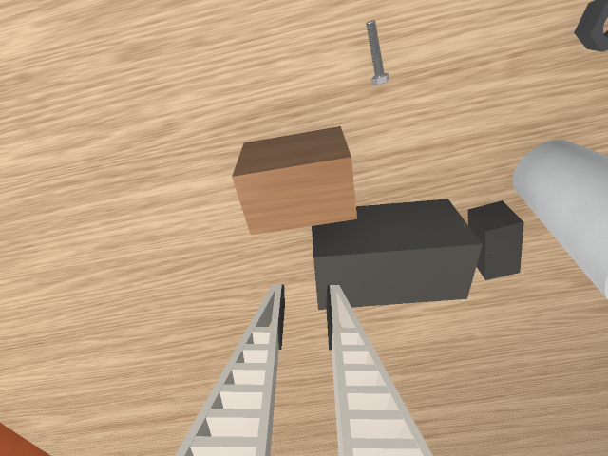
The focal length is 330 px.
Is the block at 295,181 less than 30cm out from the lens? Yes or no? Yes.
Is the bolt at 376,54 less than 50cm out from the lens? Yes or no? Yes.
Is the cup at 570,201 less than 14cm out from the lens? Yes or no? No.
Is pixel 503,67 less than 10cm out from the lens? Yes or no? No.
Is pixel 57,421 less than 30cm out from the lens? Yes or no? No.
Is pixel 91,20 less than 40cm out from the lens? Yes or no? Yes.
